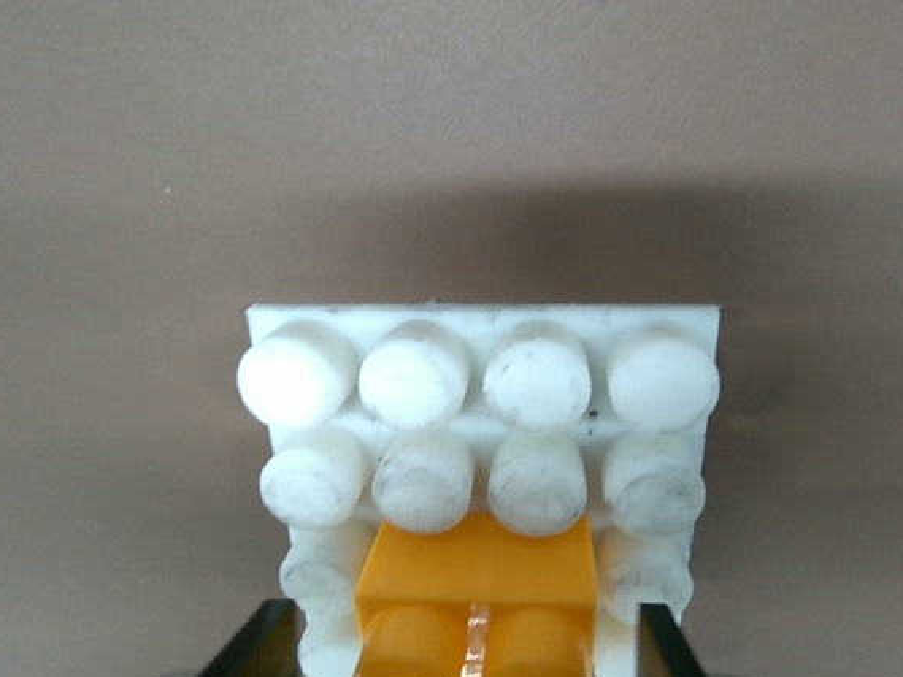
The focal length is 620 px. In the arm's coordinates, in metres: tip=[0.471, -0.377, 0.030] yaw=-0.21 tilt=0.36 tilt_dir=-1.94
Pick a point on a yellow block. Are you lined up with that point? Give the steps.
Yellow block: at (476, 590)
Where the gripper would land: (469, 619)
Error right in the picture ≈ 0.003 m
Error up in the picture ≈ 0.014 m
Picture right, in the arm's axes = (cos(yaw), sin(yaw)) = (cos(-0.21), sin(-0.21)) = (0.978, -0.208)
Picture up, in the arm's axes = (-sin(yaw), cos(yaw)) = (0.208, 0.978)
Move = error right × picture right + error up × picture up = 0.003 × (0.978, -0.208) + 0.014 × (0.208, 0.978) = (0.006, 0.013) m
New position = tip + move = (0.471, -0.377) + (0.006, 0.013) = (0.477, -0.364) m
Distance to move = √(0.006² + 0.013²) = 0.014 m
Lined up (within 0.02 m)? 0.014 < 0.02, so yes
